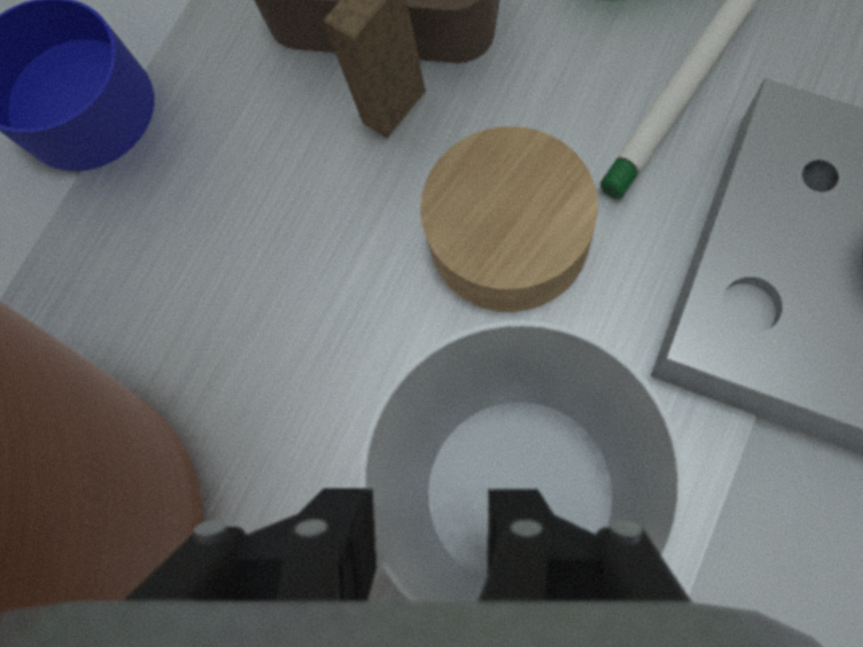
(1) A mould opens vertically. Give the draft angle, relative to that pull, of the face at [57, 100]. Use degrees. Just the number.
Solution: 90
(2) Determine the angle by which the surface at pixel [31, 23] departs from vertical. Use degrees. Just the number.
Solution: 0
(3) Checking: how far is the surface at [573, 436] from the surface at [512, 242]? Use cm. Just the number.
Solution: 6.4
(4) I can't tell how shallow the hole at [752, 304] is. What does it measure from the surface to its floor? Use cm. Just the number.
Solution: 0.6
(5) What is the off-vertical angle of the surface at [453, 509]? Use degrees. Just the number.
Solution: 90
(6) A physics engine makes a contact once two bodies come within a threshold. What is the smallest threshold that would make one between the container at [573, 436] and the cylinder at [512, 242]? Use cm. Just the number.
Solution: 3.1
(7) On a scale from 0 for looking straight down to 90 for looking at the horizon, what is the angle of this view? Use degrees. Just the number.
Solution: 19
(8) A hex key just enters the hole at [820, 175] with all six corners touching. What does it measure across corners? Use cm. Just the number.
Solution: 1.1
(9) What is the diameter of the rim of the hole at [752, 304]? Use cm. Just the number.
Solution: 1.8
